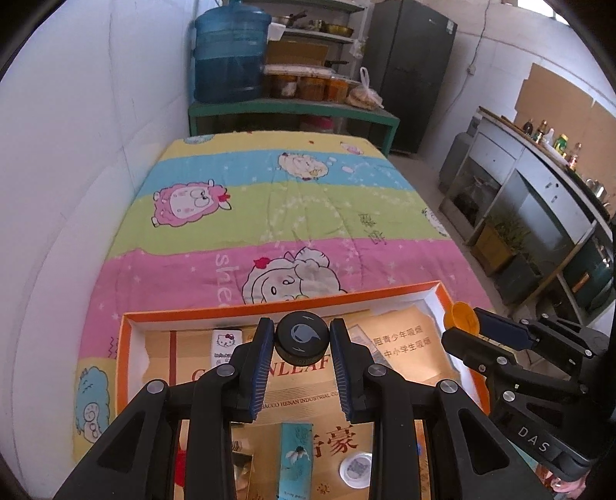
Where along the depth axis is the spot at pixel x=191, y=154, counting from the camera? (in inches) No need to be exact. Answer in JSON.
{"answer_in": 16}
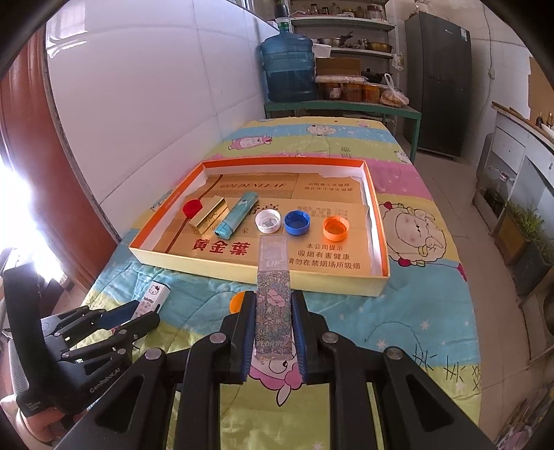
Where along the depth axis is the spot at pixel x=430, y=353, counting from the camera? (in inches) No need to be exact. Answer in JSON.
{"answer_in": 5}
